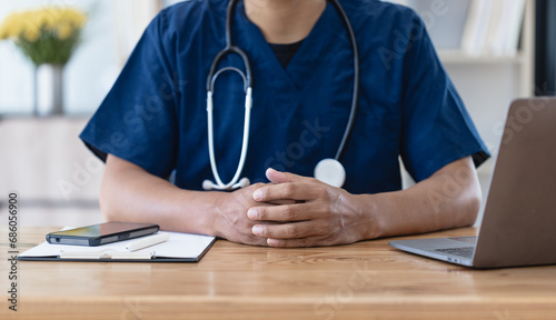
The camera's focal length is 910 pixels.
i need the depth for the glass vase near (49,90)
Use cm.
250.6cm
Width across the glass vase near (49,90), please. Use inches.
3.0in
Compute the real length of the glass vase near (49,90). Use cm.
14.1cm
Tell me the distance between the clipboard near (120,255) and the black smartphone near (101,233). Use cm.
9.1cm
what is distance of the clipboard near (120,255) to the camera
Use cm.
108.3cm
